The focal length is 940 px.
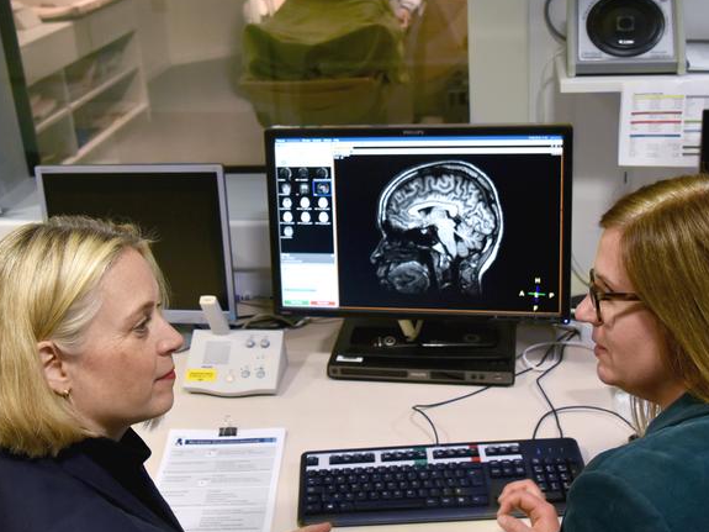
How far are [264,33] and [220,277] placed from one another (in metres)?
0.62

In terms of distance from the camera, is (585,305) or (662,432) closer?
(662,432)

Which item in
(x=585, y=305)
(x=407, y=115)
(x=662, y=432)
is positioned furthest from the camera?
(x=407, y=115)

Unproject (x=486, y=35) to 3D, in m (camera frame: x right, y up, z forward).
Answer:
(0.27, 0.48, 1.93)

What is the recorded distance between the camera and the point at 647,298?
3.48ft

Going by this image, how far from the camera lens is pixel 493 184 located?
1757 mm

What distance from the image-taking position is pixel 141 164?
196 cm

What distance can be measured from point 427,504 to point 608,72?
86cm

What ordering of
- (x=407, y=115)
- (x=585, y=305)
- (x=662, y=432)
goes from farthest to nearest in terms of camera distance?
(x=407, y=115) → (x=585, y=305) → (x=662, y=432)

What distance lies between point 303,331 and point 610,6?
93cm

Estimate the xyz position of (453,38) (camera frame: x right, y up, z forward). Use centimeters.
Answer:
(22, 51, 209)

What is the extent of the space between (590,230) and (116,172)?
1.03 m

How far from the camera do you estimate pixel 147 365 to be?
1.20 m

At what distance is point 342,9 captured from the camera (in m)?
2.18

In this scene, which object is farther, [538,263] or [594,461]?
[538,263]

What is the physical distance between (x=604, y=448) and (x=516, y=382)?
10.8 inches

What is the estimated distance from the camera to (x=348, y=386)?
186cm

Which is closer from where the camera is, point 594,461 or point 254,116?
point 594,461

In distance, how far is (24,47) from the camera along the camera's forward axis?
2.35m

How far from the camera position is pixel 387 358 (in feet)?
6.15

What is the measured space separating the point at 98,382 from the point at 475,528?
621mm

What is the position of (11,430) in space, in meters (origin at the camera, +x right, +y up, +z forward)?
(-0.39, -0.19, 1.09)

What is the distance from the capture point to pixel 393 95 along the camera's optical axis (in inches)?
87.0
